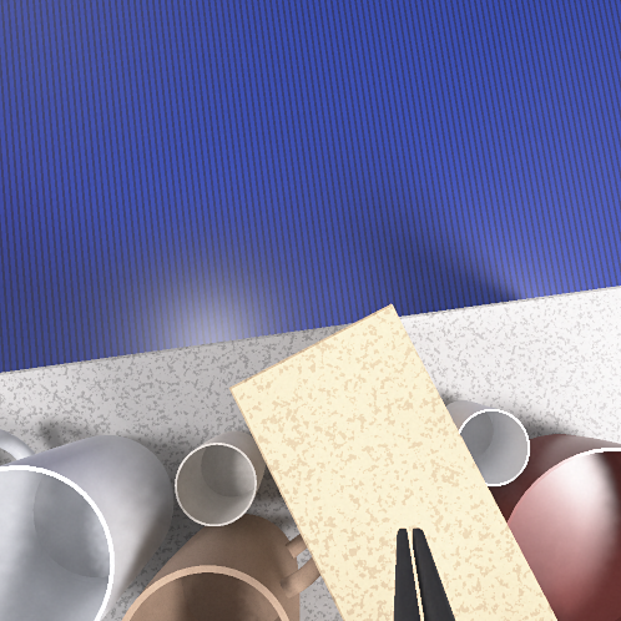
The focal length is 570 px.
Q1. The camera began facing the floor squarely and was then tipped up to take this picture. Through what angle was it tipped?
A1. 4°.

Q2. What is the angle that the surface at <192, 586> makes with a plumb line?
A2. 90°.

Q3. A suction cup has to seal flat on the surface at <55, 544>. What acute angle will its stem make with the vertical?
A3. 0°.

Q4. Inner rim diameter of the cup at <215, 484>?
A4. 1.8 inches.

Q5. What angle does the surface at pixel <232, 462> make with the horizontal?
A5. 0°.

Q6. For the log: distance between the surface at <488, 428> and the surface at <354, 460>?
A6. 9.2 inches.

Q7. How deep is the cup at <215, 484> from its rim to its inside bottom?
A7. 2.2 inches.

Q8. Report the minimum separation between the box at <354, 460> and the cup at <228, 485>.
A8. 1.4 inches.

